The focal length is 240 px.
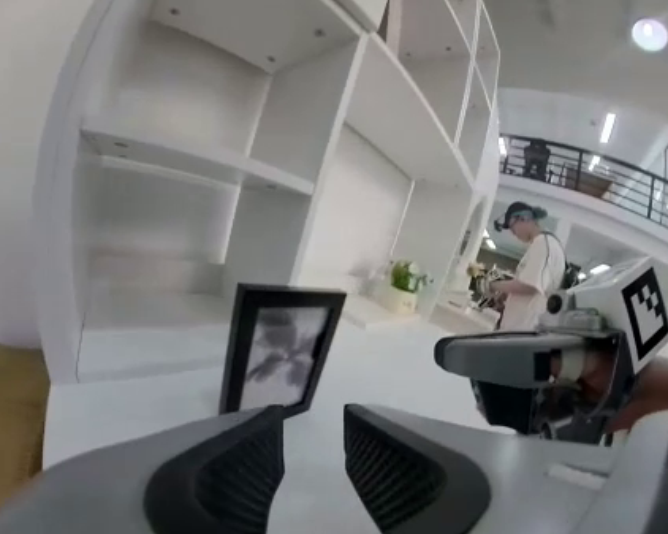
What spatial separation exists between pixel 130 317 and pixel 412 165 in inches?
35.21

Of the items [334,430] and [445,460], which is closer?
[445,460]

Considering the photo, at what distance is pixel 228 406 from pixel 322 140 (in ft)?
1.103

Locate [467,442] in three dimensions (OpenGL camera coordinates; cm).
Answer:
(4.4, -5.5, -5.9)

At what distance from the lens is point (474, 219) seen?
1898 mm

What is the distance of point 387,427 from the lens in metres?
0.079

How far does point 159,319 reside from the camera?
0.312 metres

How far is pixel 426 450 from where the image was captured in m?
0.059

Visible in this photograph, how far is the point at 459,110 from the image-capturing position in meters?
0.579

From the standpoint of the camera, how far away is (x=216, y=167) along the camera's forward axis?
9.92 inches

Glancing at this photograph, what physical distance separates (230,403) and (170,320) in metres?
0.218

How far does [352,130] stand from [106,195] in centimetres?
62.5

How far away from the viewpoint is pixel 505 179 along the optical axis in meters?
3.922

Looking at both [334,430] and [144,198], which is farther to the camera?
[144,198]

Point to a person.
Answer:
[532, 262]

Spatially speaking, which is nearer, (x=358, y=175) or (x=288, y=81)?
(x=288, y=81)

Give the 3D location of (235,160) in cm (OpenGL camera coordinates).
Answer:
(-10.0, 11.2, -22.7)

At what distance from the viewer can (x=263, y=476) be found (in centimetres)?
7.7
